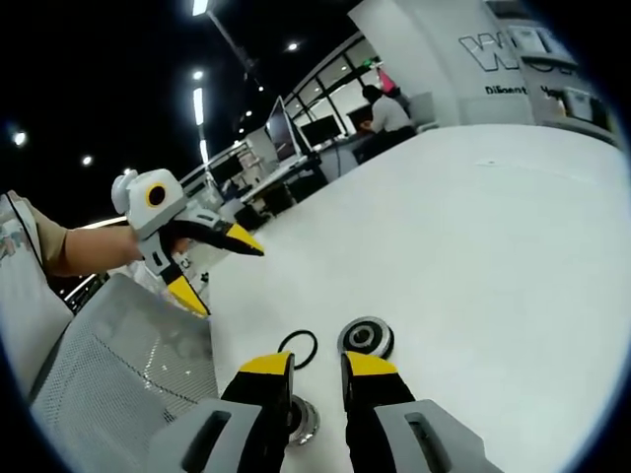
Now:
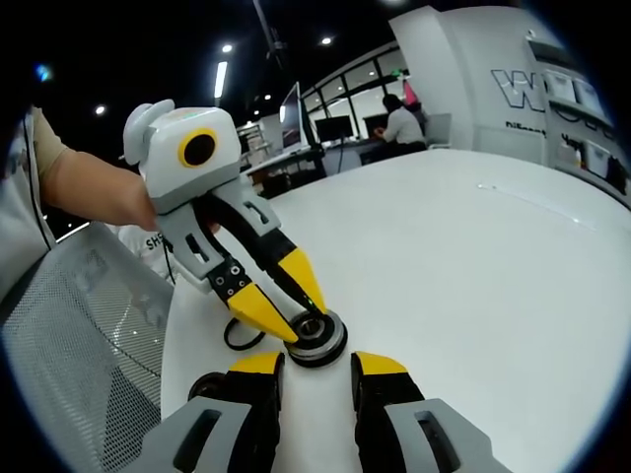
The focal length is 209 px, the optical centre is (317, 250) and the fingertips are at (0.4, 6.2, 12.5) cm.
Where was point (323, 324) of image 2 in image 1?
[372, 331]
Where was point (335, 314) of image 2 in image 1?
[383, 320]
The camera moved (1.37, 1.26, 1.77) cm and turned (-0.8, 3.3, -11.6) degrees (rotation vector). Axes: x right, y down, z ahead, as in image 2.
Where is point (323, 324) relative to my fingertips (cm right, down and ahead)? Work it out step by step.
Match in image 1: (372, 331)
Lens distortion: too large to triangulate
Depth: about 13.2 cm
Right of the camera: about 0.4 cm
Down from the camera: about 4.9 cm
From the fingertips = (right, down, depth) - fingertips = (0.4, 4.9, 13.2) - (0.4, 6.2, 12.5) = (0.0, -1.3, 0.7) cm
Between the fingers? maybe
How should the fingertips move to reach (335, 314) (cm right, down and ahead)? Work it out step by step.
Match in image 1: (383, 320)
Lens distortion: too large to triangulate
Depth: about 13.9 cm
Right of the camera = (x - centre x) * depth / focal length = (335 - 317) * 13.9 / 209 = 1.2 cm
Down from the camera = (y - centre y) * depth / focal length = (314 - 250) * 13.9 / 209 = 4.3 cm
From the fingertips = (right, down, depth) - fingertips = (1.2, 4.3, 13.9) - (0.4, 6.2, 12.5) = (0.8, -1.9, 1.4) cm
Between the fingers? maybe
